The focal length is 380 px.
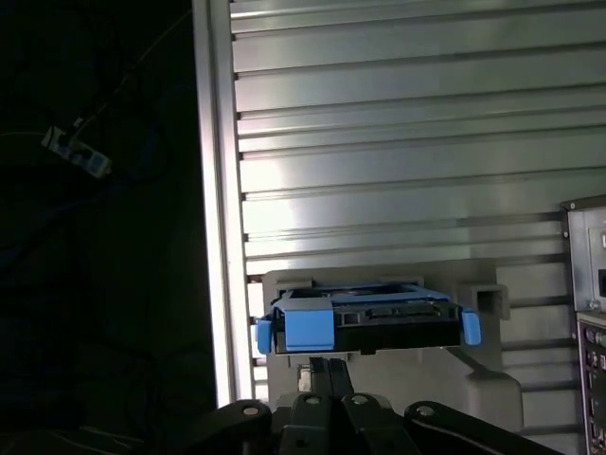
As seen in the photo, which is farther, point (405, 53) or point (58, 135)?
point (58, 135)

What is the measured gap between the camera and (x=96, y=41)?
4.042ft

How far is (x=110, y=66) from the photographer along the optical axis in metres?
1.227

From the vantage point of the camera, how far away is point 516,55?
35.8 centimetres

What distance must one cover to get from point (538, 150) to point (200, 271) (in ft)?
3.374

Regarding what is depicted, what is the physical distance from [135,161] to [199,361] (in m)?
0.677

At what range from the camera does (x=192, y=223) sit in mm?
1204

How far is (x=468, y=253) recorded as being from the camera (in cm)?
35.4

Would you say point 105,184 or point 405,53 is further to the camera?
point 105,184

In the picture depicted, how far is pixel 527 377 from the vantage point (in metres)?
0.347

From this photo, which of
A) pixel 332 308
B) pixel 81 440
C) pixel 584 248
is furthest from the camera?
pixel 81 440

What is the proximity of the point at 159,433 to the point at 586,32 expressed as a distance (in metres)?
1.390

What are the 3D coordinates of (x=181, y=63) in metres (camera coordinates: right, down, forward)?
(-0.401, -0.555, 1.227)

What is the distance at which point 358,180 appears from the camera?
360mm

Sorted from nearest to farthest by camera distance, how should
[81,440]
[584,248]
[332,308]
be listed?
[332,308], [584,248], [81,440]

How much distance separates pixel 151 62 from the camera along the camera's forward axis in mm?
1228

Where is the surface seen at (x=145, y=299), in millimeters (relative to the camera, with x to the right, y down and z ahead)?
(-506, 214, 1198)

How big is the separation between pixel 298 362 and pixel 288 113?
23.6 cm

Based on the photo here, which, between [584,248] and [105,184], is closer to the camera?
[584,248]

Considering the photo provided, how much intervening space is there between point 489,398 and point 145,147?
1.240m

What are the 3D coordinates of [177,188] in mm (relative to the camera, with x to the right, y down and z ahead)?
(-406, -143, 1210)

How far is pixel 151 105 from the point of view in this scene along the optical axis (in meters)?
1.222

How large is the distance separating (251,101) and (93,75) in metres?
1.142
